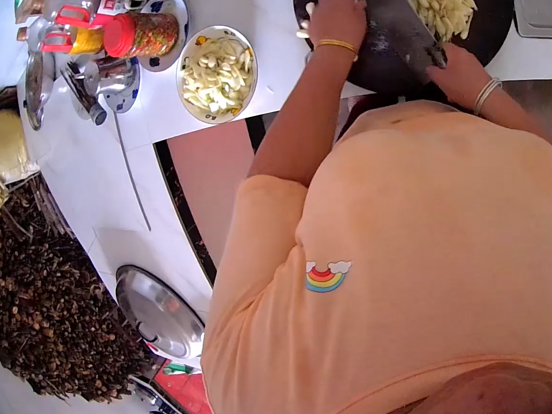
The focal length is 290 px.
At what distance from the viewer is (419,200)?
184 millimetres

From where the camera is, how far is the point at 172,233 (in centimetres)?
87.2

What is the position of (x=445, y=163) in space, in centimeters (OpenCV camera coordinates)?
(12.8, -3.2, 19.5)

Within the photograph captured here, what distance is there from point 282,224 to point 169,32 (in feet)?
1.727

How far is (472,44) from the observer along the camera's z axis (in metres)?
0.339

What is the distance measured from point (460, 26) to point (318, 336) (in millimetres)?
464

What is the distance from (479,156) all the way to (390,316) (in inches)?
5.75

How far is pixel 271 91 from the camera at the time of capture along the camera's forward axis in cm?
56.6

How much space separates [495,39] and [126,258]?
1319 mm

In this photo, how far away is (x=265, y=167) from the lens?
13.82 inches

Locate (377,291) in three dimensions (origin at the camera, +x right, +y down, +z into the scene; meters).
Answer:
(0.060, 0.053, 0.169)

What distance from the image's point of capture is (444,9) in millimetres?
318

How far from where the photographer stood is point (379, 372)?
146 mm

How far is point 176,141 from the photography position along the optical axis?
31.14 inches

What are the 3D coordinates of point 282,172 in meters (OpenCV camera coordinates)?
(0.008, -0.040, 0.342)

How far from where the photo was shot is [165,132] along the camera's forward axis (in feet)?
2.449
